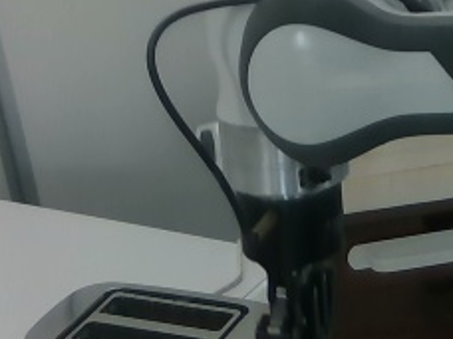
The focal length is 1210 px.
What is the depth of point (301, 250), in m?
0.830
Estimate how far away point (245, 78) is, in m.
0.672
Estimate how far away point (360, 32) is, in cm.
63.8
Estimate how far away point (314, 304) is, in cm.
86.3
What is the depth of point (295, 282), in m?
0.843
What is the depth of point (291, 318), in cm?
86.3
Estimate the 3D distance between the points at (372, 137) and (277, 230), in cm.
17.5
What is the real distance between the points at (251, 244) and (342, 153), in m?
0.178
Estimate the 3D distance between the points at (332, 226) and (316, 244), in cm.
1.7
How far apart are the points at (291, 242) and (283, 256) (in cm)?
1.2
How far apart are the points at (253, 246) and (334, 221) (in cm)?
5.9
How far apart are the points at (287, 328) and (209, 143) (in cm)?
14.9
